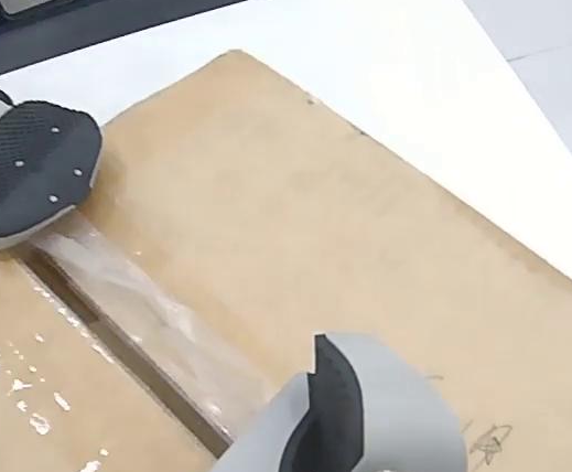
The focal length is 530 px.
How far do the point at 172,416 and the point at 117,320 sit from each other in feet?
0.128

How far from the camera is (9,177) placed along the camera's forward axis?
0.591 feet

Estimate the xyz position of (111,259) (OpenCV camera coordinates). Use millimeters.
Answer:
(-61, 11, 192)

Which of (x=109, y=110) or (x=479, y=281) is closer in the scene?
(x=479, y=281)

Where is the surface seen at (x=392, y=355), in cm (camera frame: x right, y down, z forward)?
(2.0, 2.4, 10.1)

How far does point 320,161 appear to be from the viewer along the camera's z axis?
205 mm

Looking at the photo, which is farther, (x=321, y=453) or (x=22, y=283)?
(x=22, y=283)

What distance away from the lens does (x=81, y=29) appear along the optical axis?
94.0 cm

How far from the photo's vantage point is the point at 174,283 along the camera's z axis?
18.6 centimetres

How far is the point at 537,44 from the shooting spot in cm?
125.9

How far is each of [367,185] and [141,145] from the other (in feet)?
0.292

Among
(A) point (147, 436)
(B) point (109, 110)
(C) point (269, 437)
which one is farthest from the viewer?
(B) point (109, 110)

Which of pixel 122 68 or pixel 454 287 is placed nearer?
pixel 454 287

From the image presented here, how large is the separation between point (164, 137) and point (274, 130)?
0.043 metres

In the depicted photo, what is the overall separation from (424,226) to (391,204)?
0.015 m

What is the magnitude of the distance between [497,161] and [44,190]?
32.7 cm

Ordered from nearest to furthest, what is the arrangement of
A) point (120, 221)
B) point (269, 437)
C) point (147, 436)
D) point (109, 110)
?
point (269, 437) < point (147, 436) < point (120, 221) < point (109, 110)

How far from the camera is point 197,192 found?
20.5cm

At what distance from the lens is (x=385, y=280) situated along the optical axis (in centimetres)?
17.6

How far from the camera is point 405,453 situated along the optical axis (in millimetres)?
82

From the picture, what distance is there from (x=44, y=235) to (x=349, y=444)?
0.483 ft

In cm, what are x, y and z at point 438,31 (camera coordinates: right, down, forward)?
(12.8, -17.1, 48.5)

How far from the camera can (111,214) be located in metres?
0.204
